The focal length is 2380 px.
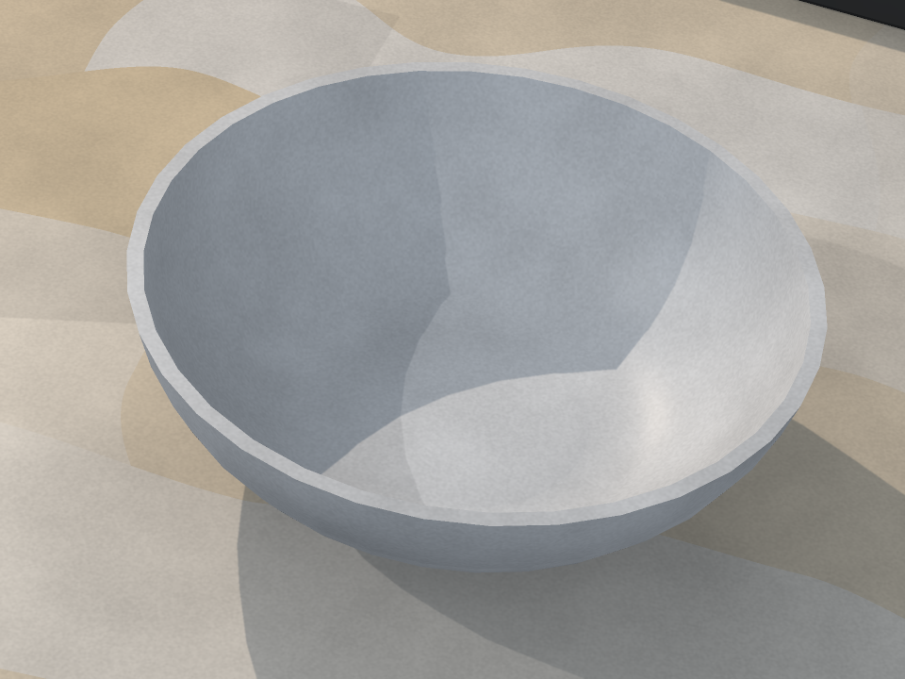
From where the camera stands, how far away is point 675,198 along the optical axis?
0.473 metres

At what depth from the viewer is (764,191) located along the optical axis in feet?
1.500

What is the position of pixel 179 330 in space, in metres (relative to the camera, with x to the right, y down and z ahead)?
(-0.050, -0.002, 0.440)

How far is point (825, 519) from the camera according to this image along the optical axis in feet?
1.479

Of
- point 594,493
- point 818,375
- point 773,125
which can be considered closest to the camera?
point 594,493

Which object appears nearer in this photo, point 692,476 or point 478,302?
point 692,476

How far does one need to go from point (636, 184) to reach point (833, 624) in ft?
0.328

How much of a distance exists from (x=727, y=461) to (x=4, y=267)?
0.164 meters

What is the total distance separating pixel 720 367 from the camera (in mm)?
455

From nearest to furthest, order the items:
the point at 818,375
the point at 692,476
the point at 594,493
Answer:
the point at 692,476
the point at 594,493
the point at 818,375

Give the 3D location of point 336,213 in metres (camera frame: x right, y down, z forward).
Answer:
(-0.023, -0.025, 0.478)

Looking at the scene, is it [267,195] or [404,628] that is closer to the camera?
[404,628]

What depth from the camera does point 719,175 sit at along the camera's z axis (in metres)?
0.464

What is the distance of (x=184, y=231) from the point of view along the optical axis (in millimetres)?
450

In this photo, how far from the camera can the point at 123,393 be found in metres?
0.459

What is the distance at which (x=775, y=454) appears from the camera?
463 mm

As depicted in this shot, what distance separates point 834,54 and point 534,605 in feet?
0.637

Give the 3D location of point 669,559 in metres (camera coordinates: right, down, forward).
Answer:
(0.040, 0.041, 0.440)

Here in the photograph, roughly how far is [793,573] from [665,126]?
0.306 ft

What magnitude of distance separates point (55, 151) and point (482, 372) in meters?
0.112

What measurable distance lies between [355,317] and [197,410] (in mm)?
80

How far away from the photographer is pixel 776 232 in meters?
0.452
